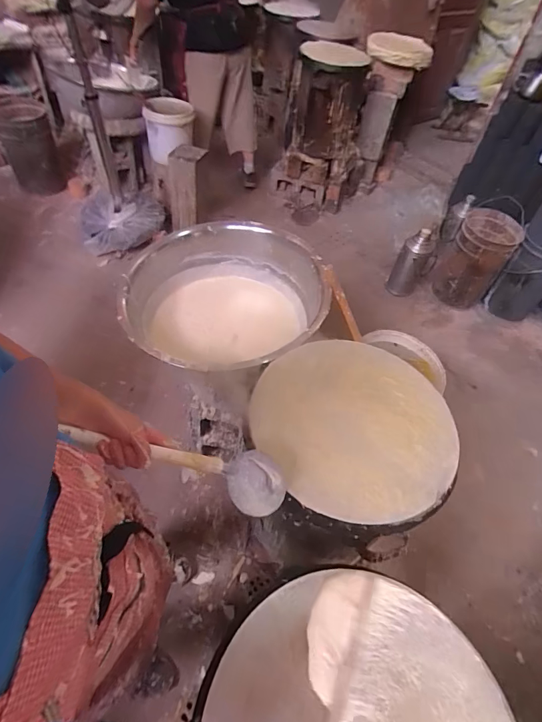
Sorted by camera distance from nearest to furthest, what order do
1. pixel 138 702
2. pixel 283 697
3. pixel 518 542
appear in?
pixel 283 697, pixel 138 702, pixel 518 542

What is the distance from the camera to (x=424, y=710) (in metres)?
0.495

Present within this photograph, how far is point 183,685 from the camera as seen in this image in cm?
108.1

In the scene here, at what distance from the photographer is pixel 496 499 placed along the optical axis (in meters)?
1.532

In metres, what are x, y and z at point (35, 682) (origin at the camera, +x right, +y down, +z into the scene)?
(-0.158, 0.216, 0.266)

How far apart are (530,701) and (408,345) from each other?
1114 millimetres

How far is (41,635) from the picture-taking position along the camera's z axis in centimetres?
27.6

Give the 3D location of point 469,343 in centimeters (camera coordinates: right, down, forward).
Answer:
(94.4, -8.1, 188.2)

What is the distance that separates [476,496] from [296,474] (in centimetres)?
120.4

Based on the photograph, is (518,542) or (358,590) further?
(518,542)

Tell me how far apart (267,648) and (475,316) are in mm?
2035

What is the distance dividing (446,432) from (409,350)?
0.416 m

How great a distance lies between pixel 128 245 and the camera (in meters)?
2.204

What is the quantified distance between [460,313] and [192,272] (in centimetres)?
153.3

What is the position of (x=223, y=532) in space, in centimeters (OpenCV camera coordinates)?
(-16.1, 57.9, 133.4)

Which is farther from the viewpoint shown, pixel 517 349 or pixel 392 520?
pixel 517 349

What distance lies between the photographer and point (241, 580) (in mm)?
1251

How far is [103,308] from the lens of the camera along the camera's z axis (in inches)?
80.31

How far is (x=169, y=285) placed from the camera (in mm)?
1238

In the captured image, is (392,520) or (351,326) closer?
(392,520)

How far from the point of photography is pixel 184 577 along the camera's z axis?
4.080ft

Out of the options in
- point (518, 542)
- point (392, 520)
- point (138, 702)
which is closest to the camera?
point (392, 520)

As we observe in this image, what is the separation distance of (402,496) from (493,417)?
1.311 meters
